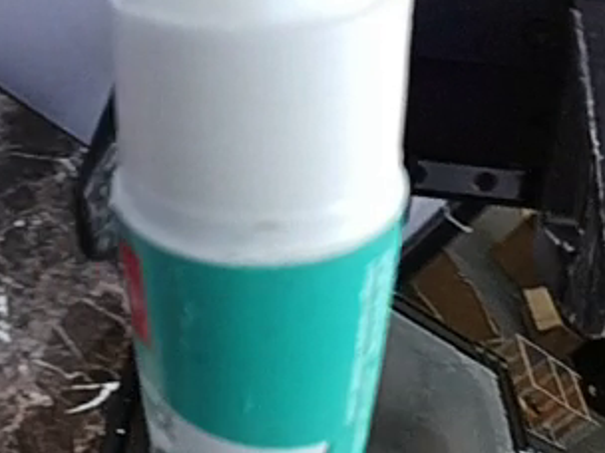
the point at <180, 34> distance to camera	41mm.
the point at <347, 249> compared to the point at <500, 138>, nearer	The point at <347, 249>.
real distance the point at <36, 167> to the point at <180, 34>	633mm.
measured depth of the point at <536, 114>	163mm.
